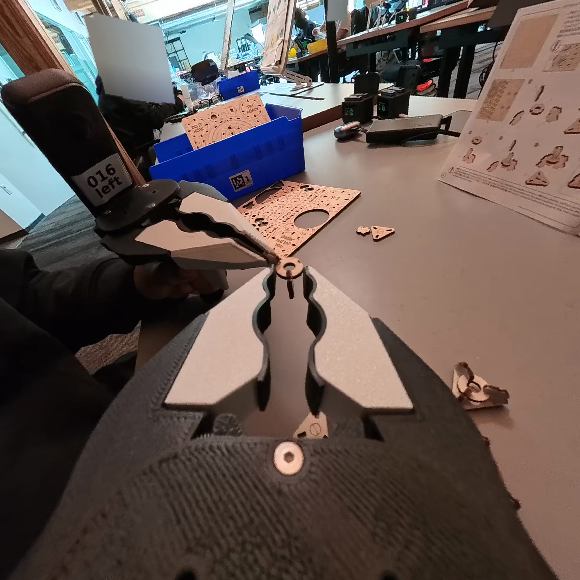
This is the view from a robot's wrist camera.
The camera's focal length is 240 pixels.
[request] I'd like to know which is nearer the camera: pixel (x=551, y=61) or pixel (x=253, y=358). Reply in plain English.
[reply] Pixel (x=253, y=358) is in front.
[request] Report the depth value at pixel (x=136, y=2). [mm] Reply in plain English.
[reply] Estimated at 4270 mm.
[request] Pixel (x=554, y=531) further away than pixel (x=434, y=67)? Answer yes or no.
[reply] No
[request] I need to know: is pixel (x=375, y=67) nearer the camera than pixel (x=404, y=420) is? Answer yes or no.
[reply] No
